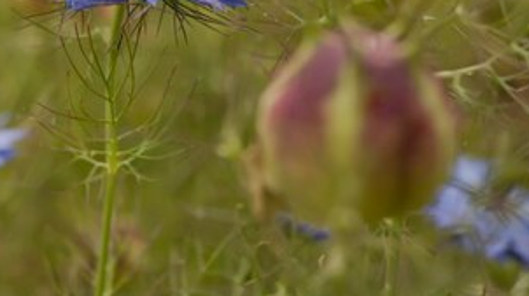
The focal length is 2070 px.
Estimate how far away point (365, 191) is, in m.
0.25
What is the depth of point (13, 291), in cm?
46.9
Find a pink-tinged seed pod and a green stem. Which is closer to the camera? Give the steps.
Pink-tinged seed pod: at (352, 132), depth ≈ 24.5 cm
Green stem: at (107, 225), depth ≈ 31.4 cm
Comparison: 24.5 < 31.4
Answer: pink-tinged seed pod
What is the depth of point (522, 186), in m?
0.38
